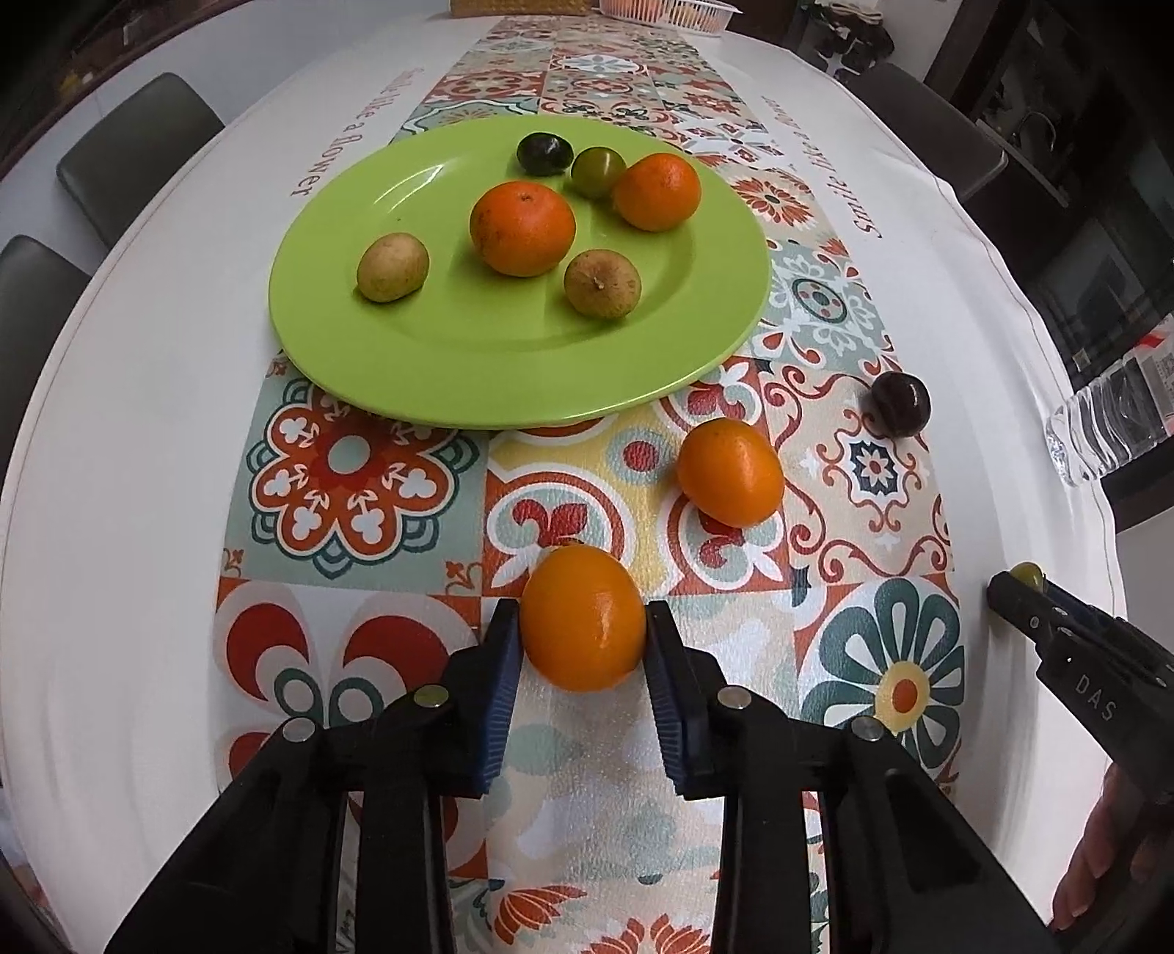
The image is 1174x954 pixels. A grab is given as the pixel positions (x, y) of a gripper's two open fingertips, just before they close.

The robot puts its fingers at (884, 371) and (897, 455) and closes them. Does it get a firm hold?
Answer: Yes

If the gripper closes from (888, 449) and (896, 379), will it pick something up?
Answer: Yes

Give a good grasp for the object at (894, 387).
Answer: [[856, 385], [925, 440]]

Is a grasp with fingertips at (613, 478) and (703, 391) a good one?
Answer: No

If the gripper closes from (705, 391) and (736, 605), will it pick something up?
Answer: No

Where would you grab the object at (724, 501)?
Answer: [[654, 571], [769, 417]]

